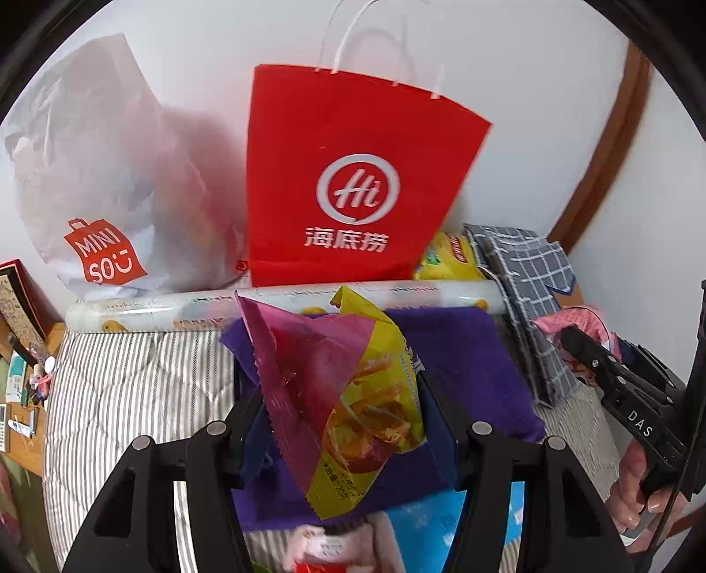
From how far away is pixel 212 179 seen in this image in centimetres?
28.6

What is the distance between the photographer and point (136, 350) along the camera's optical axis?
24.6cm

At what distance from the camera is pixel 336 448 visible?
0.286ft

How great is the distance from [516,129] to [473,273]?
0.898ft

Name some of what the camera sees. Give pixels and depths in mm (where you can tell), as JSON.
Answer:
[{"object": "magenta-and-yellow chip bag", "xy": [339, 396], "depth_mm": 88}, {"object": "red paper bag", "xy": [353, 176], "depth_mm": 244}, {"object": "purple cloth", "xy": [468, 366], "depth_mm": 325}, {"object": "white roll", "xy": [283, 305]}]

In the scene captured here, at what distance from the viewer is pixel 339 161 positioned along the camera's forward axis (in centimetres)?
22.9

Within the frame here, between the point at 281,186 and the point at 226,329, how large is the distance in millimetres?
158

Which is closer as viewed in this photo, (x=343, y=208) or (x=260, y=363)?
(x=260, y=363)

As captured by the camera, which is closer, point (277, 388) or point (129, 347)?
point (277, 388)

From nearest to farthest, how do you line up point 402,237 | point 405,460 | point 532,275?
point 405,460
point 402,237
point 532,275

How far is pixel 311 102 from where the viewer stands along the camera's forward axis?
177mm

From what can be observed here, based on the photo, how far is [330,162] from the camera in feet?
0.749

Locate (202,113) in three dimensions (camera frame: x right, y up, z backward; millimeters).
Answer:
(-177, 232, -230)

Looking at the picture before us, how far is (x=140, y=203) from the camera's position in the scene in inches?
6.72

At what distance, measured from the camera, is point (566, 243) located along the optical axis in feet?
1.671

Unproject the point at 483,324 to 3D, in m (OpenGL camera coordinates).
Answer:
(0.191, -0.027, -0.350)

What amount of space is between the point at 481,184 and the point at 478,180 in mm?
13

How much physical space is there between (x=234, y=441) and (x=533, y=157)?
580 mm
